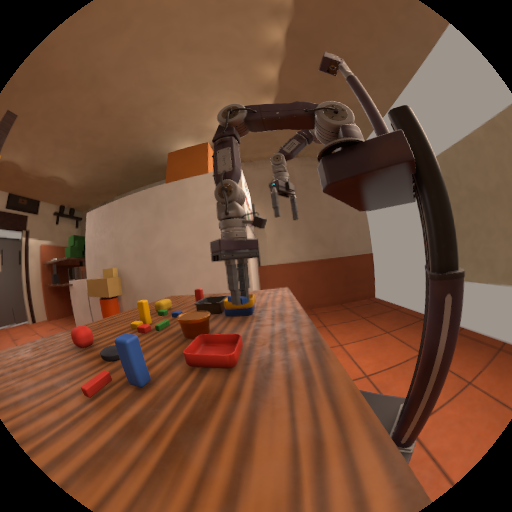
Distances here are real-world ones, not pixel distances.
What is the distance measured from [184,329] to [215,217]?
5.595 feet

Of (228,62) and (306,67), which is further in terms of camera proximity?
(306,67)

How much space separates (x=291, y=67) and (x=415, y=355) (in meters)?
3.08

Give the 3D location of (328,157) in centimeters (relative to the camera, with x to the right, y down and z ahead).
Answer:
(17.9, -24.4, 38.3)

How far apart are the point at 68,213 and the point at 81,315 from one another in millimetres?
3366

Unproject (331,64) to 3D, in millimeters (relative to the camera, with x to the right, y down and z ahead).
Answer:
(318, -806, 413)

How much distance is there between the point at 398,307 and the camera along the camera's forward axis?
2.22 metres

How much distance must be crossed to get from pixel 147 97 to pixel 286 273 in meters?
3.44

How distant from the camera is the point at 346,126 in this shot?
1.033 ft

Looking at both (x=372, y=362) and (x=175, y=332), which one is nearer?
(x=175, y=332)

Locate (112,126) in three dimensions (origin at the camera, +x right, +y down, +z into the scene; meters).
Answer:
(-1.973, -1.780, 1.498)

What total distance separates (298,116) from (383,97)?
2.63 m

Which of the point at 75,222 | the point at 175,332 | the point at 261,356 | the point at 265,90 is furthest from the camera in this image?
the point at 75,222

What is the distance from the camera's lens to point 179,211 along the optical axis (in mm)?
2008

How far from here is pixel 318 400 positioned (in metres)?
0.16

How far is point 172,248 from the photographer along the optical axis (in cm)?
200.1

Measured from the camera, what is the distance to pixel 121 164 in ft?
8.01

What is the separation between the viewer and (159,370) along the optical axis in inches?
9.83

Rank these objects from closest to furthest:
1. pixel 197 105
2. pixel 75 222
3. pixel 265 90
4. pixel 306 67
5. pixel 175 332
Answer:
1. pixel 175 332
2. pixel 306 67
3. pixel 265 90
4. pixel 197 105
5. pixel 75 222

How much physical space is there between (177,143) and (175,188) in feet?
3.54

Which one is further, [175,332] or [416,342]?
[416,342]

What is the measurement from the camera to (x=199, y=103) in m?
1.65

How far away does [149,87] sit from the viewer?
1.16m
